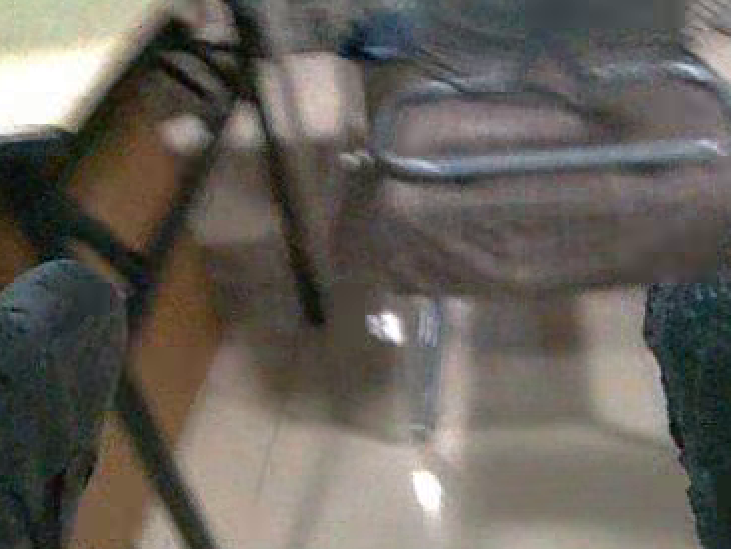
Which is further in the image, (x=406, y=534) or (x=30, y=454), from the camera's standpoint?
(x=406, y=534)

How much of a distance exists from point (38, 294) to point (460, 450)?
991mm

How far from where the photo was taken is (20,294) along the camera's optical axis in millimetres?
83

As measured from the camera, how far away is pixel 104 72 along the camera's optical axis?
0.502 m

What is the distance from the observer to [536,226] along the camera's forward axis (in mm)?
793

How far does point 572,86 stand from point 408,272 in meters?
0.291

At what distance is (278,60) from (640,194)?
482mm

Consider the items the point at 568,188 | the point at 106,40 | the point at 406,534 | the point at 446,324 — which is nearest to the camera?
the point at 106,40

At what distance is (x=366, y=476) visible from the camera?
3.393ft

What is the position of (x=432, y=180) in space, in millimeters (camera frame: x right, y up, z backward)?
(68, 97, -829)

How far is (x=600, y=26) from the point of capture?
33.18 inches

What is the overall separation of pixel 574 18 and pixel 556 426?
1.643 feet

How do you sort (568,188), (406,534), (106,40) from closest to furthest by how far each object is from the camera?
(106,40), (568,188), (406,534)

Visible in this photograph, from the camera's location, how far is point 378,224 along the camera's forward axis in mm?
843

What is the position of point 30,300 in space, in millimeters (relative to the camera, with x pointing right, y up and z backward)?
(-35, -3, -82)

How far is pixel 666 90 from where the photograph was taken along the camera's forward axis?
34.79 inches

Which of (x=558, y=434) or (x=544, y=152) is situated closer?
(x=544, y=152)

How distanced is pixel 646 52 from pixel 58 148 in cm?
69.6

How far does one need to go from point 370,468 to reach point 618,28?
23.63 inches

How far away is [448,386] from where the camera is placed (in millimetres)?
1129

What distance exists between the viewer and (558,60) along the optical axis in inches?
36.24

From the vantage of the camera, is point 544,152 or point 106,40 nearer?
point 106,40

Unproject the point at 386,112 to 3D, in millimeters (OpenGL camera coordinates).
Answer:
(24, 193, -959)
